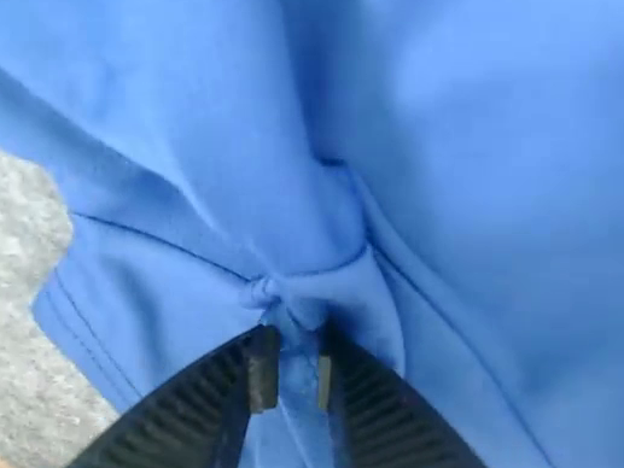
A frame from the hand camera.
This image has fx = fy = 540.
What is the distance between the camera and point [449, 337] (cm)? I'd estimate 12.6 cm.
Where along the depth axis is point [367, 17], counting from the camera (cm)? Estimated at 9.5 cm.
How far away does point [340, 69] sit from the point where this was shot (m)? Close to 0.102 m.
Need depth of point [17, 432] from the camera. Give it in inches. Depth: 7.0 in.
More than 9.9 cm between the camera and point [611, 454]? yes
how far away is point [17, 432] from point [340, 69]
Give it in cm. About 15.9 cm.
